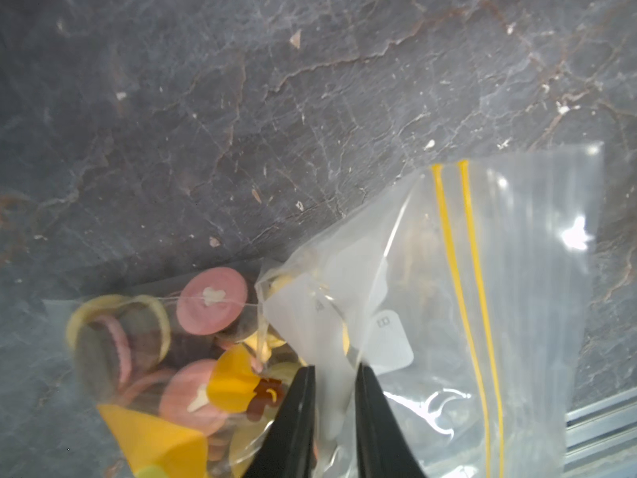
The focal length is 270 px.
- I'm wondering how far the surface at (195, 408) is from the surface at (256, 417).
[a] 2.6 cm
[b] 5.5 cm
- a
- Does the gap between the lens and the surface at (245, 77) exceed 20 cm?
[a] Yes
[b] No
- b
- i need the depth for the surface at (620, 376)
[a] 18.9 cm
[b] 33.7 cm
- a
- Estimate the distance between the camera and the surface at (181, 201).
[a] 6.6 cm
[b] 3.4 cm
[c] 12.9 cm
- c
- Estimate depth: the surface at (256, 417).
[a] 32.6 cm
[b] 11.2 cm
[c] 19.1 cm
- b
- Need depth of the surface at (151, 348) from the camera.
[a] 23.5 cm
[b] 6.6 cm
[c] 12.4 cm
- c
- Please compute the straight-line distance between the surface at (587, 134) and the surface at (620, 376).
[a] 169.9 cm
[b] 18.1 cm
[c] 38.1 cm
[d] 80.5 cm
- b
